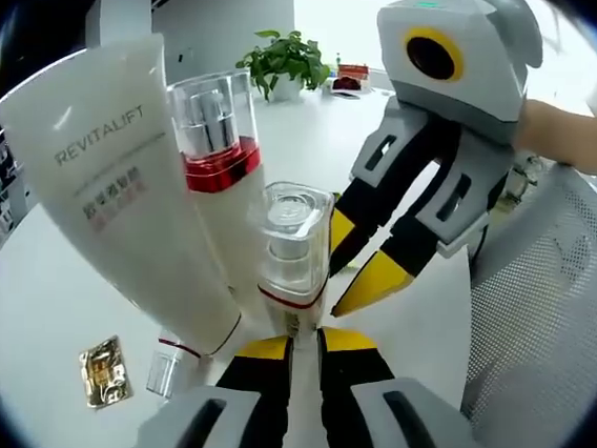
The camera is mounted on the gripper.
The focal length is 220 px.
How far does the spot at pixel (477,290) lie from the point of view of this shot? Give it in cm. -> about 17.0 centimeters
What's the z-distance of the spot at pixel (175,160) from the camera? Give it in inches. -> about 2.7 inches
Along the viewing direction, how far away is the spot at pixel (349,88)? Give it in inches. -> about 44.4 inches
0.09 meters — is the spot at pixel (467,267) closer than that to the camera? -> nope
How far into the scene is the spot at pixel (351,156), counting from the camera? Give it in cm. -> about 38.4 centimeters
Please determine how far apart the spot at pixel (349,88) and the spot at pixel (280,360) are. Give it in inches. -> about 54.9 inches
